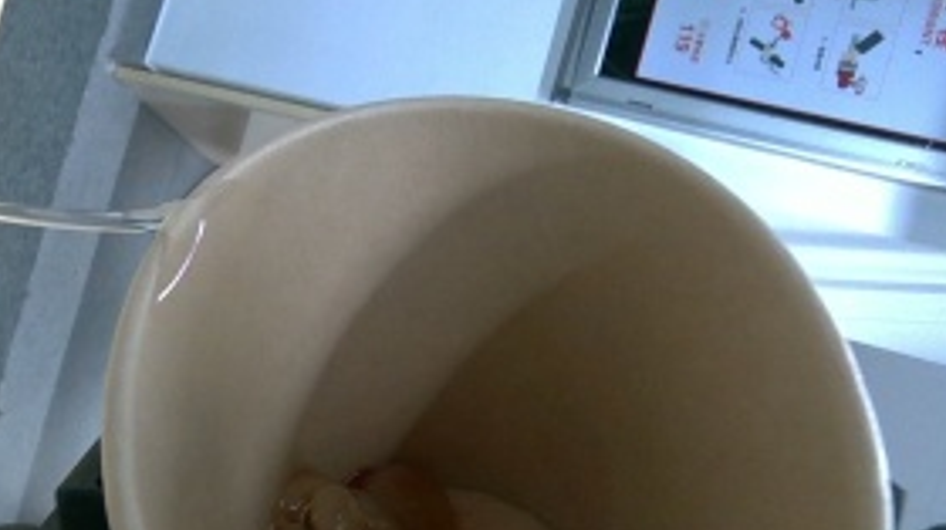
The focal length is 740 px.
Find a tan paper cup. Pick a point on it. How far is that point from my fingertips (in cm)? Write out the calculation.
Where the fingertips would meet: at (437, 403), depth ≈ 11.2 cm
Tan paper cup: at (464, 288), depth ≈ 11.9 cm
Forward = object depth − fingertip depth = 11.9 − 11.2 = 0.7 cm
Right of the fingertips ≈ 0.5 cm
Down from the fingertips ≈ -1.8 cm
Distance = √(forward² + right² + down²) = √(0.7² + 0.5² + (-1.8)²) = 2.0 cm
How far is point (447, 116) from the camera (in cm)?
9.1
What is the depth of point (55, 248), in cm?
153.6
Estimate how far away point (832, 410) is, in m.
0.076
